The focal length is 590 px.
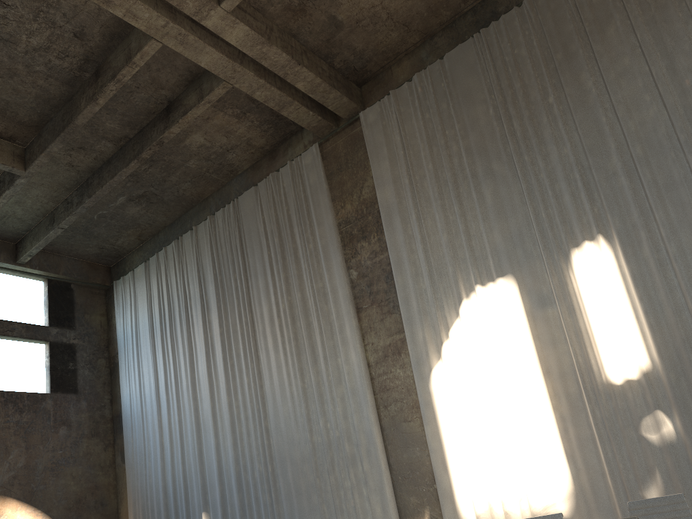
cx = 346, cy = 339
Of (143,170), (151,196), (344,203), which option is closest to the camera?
(344,203)

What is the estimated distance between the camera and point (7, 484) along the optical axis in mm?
13311

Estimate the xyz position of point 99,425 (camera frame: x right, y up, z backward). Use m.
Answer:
(-6.41, -2.23, -15.47)

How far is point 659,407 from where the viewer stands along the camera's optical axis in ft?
24.7

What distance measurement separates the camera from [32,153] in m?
11.5

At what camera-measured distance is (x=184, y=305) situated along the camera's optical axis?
14134 millimetres

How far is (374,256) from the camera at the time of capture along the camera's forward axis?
1100 cm

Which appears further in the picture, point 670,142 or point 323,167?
point 323,167

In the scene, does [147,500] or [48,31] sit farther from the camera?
[147,500]

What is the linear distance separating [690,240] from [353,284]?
18.4 ft

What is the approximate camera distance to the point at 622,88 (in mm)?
8389

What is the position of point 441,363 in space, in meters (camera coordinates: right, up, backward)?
(1.56, -0.38, -9.70)

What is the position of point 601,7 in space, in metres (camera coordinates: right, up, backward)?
(3.76, 4.88, -8.73)

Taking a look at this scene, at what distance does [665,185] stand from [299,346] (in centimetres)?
677

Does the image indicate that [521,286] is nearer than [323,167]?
Yes

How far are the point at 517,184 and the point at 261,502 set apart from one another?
7.52 meters

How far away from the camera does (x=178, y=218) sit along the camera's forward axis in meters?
15.1

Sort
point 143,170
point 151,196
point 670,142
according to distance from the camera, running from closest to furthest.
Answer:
point 670,142 → point 143,170 → point 151,196

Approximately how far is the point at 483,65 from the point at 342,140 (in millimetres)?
3142

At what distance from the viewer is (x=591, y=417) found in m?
8.01

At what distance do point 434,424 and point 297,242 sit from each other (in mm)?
4852

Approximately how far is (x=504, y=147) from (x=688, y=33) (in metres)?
2.74

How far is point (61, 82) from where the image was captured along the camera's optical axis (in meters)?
10.3
